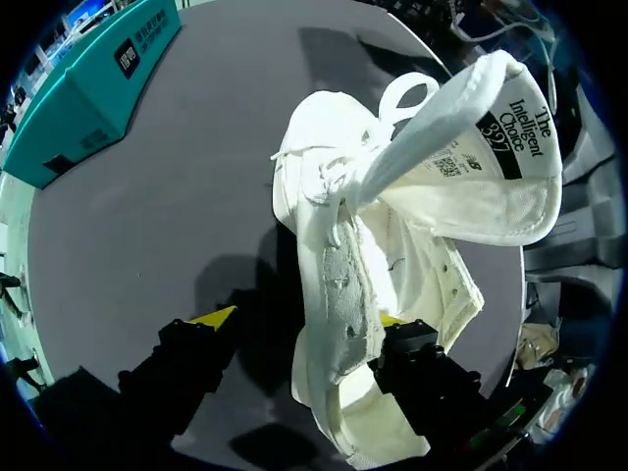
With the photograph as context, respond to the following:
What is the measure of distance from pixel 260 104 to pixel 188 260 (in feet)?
0.587

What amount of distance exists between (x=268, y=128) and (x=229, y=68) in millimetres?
137

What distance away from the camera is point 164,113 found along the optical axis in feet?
0.585

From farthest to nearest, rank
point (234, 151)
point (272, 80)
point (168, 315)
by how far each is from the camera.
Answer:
1. point (272, 80)
2. point (234, 151)
3. point (168, 315)

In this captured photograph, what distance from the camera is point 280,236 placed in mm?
175

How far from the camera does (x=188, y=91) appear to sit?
0.187 meters

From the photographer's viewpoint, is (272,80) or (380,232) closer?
(380,232)

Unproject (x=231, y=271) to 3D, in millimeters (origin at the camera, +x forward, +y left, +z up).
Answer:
(165, 64, -30)

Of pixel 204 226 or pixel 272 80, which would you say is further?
pixel 272 80

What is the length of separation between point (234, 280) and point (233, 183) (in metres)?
0.086

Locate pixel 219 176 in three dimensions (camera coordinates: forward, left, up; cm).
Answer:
(17.6, 8.2, 5.5)

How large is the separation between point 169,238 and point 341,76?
0.288m

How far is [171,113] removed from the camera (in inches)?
7.06

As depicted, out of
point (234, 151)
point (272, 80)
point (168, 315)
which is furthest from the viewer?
point (272, 80)

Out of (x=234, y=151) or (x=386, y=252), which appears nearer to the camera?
(x=386, y=252)

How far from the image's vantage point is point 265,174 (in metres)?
0.182

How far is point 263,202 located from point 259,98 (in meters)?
0.130

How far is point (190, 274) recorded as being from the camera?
159 millimetres

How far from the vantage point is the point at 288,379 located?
0.155m

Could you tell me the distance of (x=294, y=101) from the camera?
7.92 inches

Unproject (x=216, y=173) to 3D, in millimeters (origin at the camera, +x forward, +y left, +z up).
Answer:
(176, 86, 58)

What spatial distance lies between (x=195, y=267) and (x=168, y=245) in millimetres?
35

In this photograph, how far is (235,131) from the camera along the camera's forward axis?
18.5 centimetres
